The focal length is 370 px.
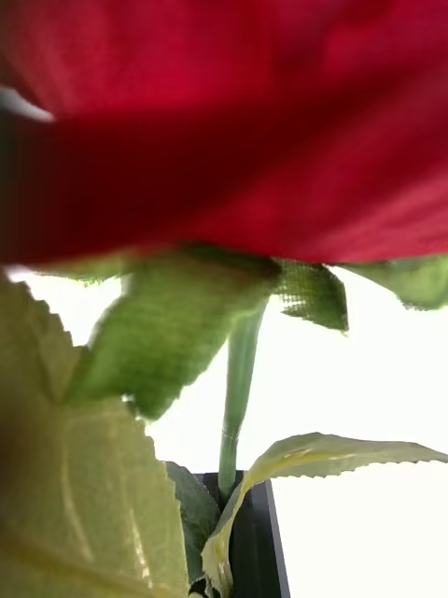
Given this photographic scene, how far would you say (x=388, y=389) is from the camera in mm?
303

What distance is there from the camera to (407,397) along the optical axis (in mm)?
309

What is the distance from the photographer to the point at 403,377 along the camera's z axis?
0.992 ft

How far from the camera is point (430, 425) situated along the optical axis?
32.0 centimetres

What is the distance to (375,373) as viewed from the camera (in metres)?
0.297

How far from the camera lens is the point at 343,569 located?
36.2 centimetres

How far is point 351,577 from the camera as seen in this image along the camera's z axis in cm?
36.8
